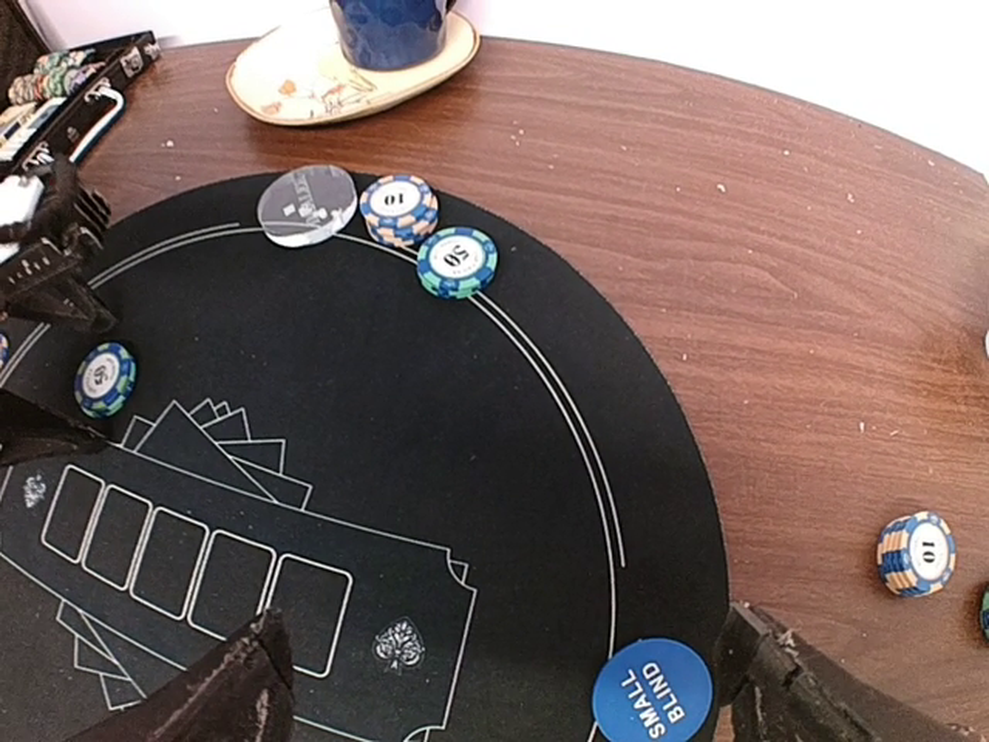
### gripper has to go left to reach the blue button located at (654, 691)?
No.

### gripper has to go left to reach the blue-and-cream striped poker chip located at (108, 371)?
Yes.

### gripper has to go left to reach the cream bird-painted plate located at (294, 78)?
Yes.

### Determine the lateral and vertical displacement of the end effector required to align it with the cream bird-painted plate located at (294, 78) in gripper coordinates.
It's 16.8 cm to the left and 15.7 cm up.

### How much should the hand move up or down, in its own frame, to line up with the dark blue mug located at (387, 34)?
The up/down move of the end effector in its own frame that lines it up with the dark blue mug located at (387, 34) is 17.6 cm up.

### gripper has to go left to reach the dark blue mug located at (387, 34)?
Yes.

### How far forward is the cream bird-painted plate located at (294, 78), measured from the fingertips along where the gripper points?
That'd be 35.1 cm.

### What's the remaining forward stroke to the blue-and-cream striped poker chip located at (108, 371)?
14.2 cm along the approach axis.

